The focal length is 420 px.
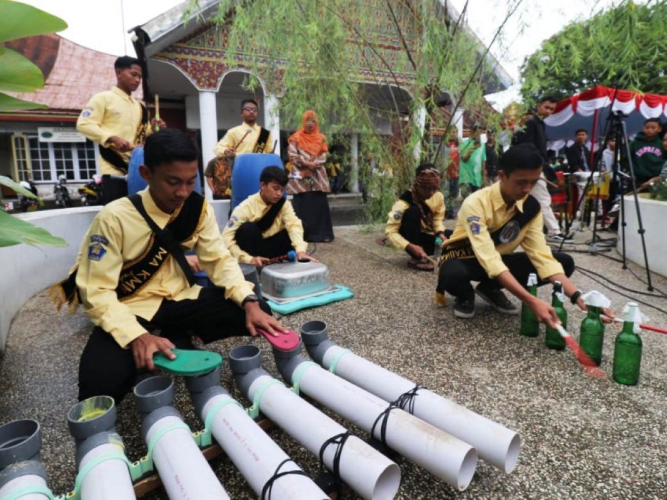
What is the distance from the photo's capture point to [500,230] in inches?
102

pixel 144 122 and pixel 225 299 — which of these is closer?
pixel 225 299

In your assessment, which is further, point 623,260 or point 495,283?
point 623,260

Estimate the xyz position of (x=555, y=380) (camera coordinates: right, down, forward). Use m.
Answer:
(1.01, 0.59, 1.91)

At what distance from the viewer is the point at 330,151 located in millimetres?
8672

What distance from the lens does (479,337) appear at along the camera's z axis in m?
2.42

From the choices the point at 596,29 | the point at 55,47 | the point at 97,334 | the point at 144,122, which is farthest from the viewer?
the point at 55,47

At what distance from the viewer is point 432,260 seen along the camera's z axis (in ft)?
13.0

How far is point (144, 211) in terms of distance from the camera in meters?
1.76

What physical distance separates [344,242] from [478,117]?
7.55 ft

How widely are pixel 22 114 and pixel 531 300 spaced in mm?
13802

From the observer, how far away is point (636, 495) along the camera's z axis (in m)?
1.23

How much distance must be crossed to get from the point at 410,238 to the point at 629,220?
2.58 metres

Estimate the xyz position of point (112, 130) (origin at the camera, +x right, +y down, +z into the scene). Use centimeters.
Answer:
(-181, -98, 339)

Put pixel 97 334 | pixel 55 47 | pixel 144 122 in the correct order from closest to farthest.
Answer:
pixel 97 334 < pixel 144 122 < pixel 55 47

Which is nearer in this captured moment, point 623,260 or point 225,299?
point 225,299

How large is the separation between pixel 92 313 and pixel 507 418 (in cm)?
163

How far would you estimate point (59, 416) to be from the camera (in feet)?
5.31

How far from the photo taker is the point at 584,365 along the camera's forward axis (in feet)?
6.34

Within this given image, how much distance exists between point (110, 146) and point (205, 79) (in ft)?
17.4

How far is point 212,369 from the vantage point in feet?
4.48

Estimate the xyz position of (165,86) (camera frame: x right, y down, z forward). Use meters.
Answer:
(-3.98, -3.86, 9.80)

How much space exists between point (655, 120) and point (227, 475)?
677cm
